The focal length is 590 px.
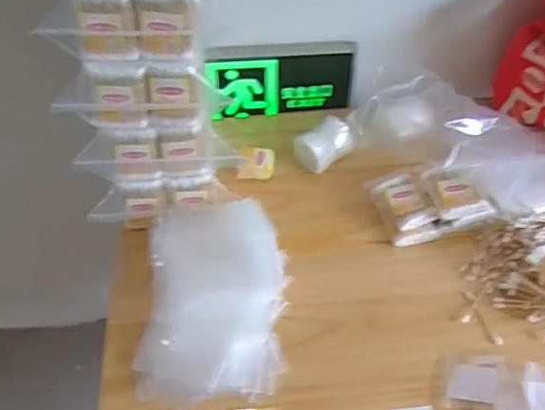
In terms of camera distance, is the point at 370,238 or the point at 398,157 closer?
the point at 370,238

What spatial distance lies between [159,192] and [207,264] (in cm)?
12.5

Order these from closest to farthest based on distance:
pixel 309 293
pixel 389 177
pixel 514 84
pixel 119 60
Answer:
pixel 119 60
pixel 309 293
pixel 389 177
pixel 514 84

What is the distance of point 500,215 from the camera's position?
710mm

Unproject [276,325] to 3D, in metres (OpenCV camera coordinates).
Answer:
(0.005, 0.130, 0.635)

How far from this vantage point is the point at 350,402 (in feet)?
1.90

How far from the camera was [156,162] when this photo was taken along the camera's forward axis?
68.2 centimetres

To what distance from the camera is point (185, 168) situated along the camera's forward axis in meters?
0.69

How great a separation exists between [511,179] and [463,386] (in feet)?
0.86

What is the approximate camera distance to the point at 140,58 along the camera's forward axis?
60.5 centimetres

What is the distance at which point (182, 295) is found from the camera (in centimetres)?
62.2

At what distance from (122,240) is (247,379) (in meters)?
0.25

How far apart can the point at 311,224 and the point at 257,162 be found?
119 millimetres

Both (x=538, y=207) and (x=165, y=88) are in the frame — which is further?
(x=538, y=207)

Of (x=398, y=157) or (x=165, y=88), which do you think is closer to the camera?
(x=165, y=88)

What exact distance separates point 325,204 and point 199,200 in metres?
0.16

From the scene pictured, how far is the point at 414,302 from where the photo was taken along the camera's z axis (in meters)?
0.65

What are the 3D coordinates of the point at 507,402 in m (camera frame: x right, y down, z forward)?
(0.225, 0.189, 0.553)

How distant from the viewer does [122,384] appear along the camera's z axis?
0.61 metres

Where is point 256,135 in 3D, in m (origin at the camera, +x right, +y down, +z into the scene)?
(-0.024, -0.105, 0.891)

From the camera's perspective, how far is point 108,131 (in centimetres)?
65.5

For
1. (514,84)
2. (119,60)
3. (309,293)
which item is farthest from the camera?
(514,84)

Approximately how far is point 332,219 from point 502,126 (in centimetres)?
25.9
